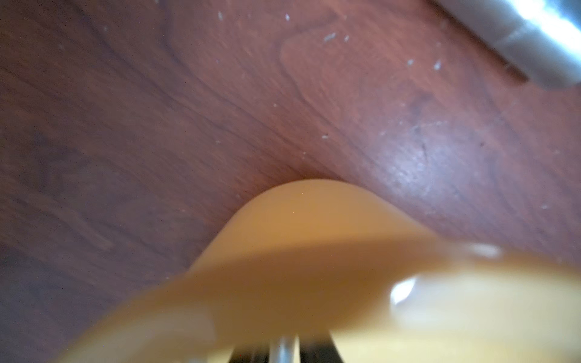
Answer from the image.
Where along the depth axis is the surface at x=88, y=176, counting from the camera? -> ~0.085 meters
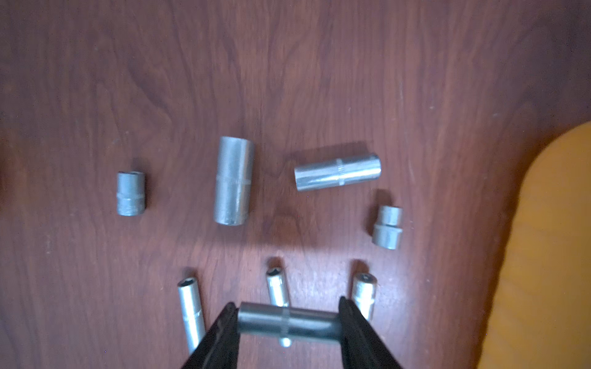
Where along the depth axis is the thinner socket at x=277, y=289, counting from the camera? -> ~0.129 meters
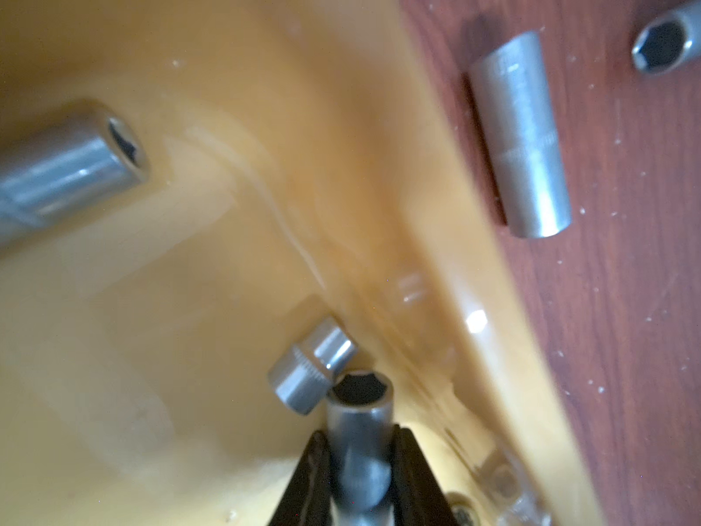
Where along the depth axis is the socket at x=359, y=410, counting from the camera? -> ~0.075 meters
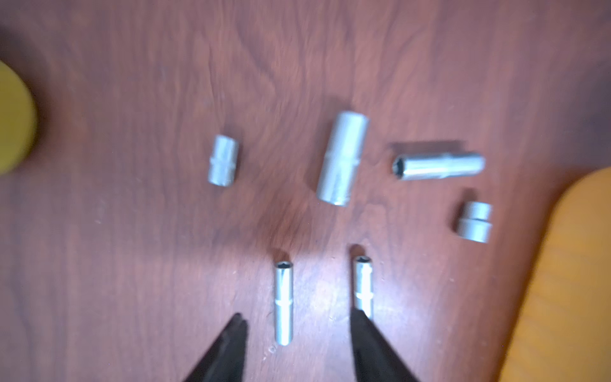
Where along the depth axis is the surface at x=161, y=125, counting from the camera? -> ~0.122 meters
